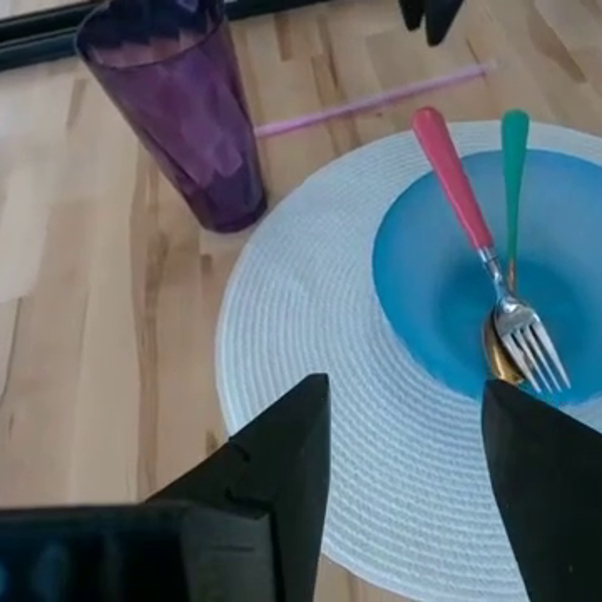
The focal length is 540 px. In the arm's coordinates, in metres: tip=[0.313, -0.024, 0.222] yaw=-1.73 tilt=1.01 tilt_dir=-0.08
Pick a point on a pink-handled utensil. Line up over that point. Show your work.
Pink-handled utensil: at (519, 326)
Where the gripper would land: (434, 594)
Offset right in the picture ≈ 0.064 m
Offset up in the picture ≈ 0.141 m
Picture right, in the arm's axes = (cos(yaw), sin(yaw)) = (cos(-1.73), sin(-1.73)) = (-0.159, -0.987)
Picture up, in the arm's axes = (-sin(yaw), cos(yaw)) = (0.987, -0.159)
Move = offset right × picture right + offset up × picture up = 0.064 × (-0.159, -0.987) + 0.141 × (0.987, -0.159) = (0.129, -0.086) m
Goal = tip + move = (0.313, -0.024) + (0.129, -0.086) = (0.442, -0.110) m
Distance to move = √(0.129² + (-0.086)²) = 0.155 m
Lined up before moving (within 0.02 m)? 0.155 ≥ 0.02, so no
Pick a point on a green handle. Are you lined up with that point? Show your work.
Green handle: at (515, 119)
Where the gripper would land: (434, 594)
Offset right in the picture ≈ 0.073 m
Offset up in the picture ≈ 0.246 m
Picture right, in the arm's axes = (cos(yaw), sin(yaw)) = (cos(-1.73), sin(-1.73)) = (-0.159, -0.987)
Picture up, in the arm's axes = (-sin(yaw), cos(yaw)) = (0.987, -0.159)
Move = offset right × picture right + offset up × picture up = 0.073 × (-0.159, -0.987) + 0.246 × (0.987, -0.159) = (0.231, -0.111) m
Goal = tip + move = (0.313, -0.024) + (0.231, -0.111) = (0.544, -0.135) m
Distance to move = √(0.231² + (-0.111)²) = 0.256 m
Lined up (within 0.02 m)? 0.256 ≥ 0.02, so no
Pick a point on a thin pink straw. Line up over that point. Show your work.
Thin pink straw: at (382, 99)
Where the gripper would land: (434, 594)
Offset right in the picture ≈ -0.015 m
Offset up in the picture ≈ 0.397 m
Picture right, in the arm's axes = (cos(yaw), sin(yaw)) = (cos(-1.73), sin(-1.73)) = (-0.159, -0.987)
Picture up, in the arm's axes = (-sin(yaw), cos(yaw)) = (0.987, -0.159)
Move = offset right × picture right + offset up × picture up = -0.015 × (-0.159, -0.987) + 0.397 × (0.987, -0.159) = (0.394, -0.048) m
Goal = tip + move = (0.313, -0.024) + (0.394, -0.048) = (0.707, -0.072) m
Distance to move = √(0.394² + (-0.048)²) = 0.397 m
Lined up before moving (within 0.02 m)? 0.397 ≥ 0.02, so no
